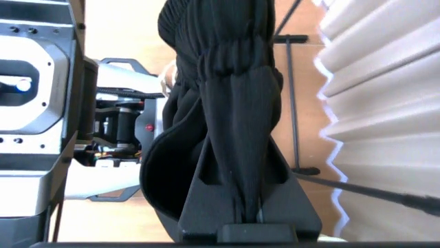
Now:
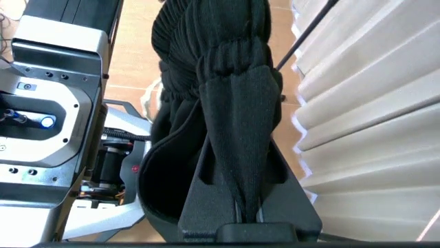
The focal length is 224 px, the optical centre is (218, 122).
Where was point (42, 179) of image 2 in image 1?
[30, 147]
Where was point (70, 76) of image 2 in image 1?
[38, 29]
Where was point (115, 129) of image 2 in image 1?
[123, 88]
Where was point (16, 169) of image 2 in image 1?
[1, 139]
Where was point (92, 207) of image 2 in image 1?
[114, 165]
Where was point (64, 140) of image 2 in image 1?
[43, 104]
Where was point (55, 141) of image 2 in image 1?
[33, 106]
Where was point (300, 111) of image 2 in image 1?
[324, 53]
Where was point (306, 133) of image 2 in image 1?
[332, 77]
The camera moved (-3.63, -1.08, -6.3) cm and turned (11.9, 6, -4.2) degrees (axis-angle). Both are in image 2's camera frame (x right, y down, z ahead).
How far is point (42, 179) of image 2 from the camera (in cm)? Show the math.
Same point in image 1: (30, 147)
Lens distortion: small
Without the rotation = (30, 147) rotated by (-11.9, -6, 4.2) degrees = (-27, 184)
Disparity in x = -27 − 42 = -69 px
Pixels from centre = -27 − 218 = -245 px
Depth = (focal length × move right − pixels from centre × move ahead) ÷ disparity = (224 × (-3.63) − (-245) × (-6.3)) ÷ (-69) = (-813.12 − 1543.5) ÷ (-69) = -2356.62 ÷ (-69) = 34.2 cm
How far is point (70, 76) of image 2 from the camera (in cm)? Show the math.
Same point in image 1: (38, 29)
Lens distortion: small
Without the rotation = (38, 29) rotated by (-11.9, -6, 4.2) degrees = (17, 60)
Disparity in x = 17 − 70 = -53 px
Pixels from centre = 17 − 218 = -201 px
Depth = (focal length × move right − pixels from centre × move ahead) ÷ disparity = (224 × (-3.63) − (-201) × (-6.3)) ÷ (-53) = (-813.12 − 1266.3) ÷ (-53) = -2079.42 ÷ (-53) = 39.2 cm
